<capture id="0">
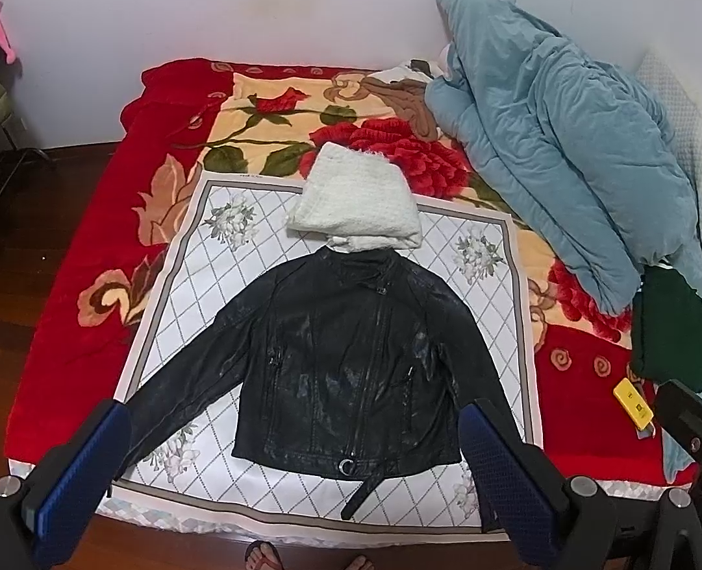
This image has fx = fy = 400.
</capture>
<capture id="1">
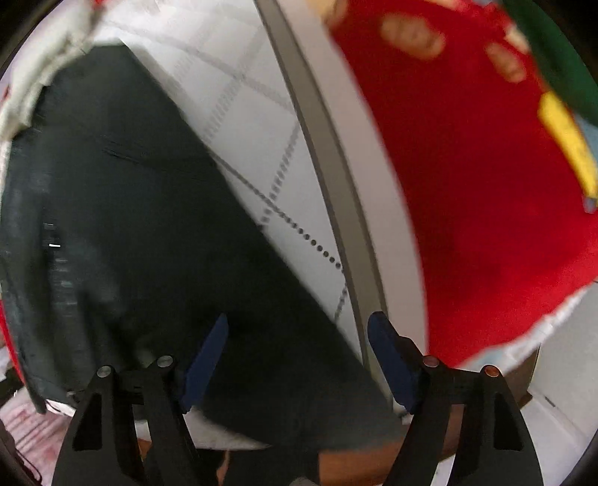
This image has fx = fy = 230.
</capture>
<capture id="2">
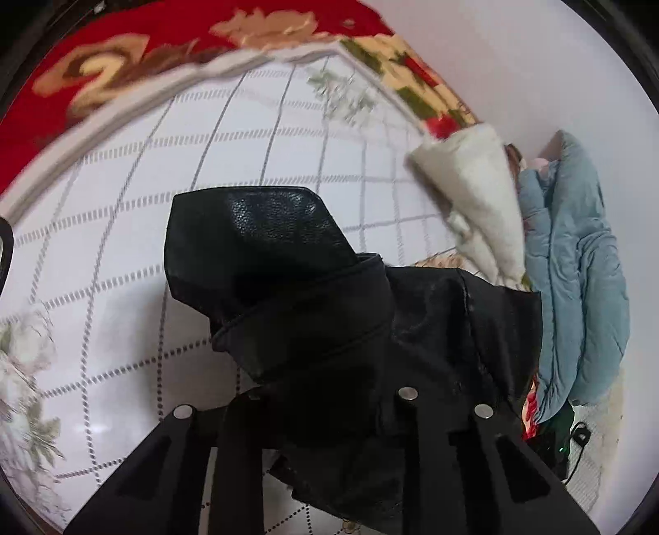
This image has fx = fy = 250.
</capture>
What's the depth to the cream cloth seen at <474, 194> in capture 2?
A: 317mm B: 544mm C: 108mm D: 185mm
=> A: 317mm
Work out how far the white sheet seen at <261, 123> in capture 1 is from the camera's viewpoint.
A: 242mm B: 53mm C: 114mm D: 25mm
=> C: 114mm
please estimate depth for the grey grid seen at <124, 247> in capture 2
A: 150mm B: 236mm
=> A: 150mm
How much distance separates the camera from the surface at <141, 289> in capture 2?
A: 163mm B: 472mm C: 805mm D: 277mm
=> A: 163mm
